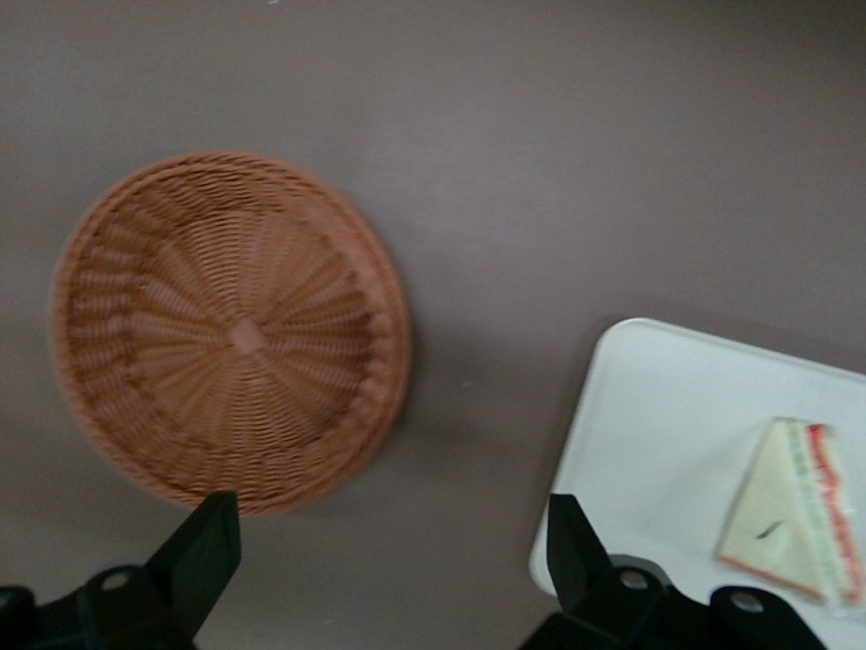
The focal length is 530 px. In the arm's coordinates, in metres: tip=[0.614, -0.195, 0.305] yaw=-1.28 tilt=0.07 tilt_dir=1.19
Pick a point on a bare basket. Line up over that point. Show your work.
Bare basket: pixel (230, 333)
Where the gripper would land: (440, 350)
Offset right in the picture ≈ -0.183 m
Offset up in the picture ≈ 0.017 m
Picture right, in the arm's axes = (cos(yaw), sin(yaw)) = (cos(-1.28), sin(-1.28)) = (0.287, -0.958)
Picture up, in the arm's axes = (-sin(yaw), cos(yaw)) = (0.958, 0.287)
Move = offset right × picture right + offset up × picture up = -0.183 × (0.287, -0.958) + 0.017 × (0.958, 0.287) = (-0.036, 0.180) m
Target = tip + move = (0.614, -0.195) + (-0.036, 0.180) = (0.578, -0.015) m
Distance to move = √((-0.036)² + 0.180²) = 0.184 m
Lined up before the move (within 0.02 m)? 0.184 ≥ 0.02, so no
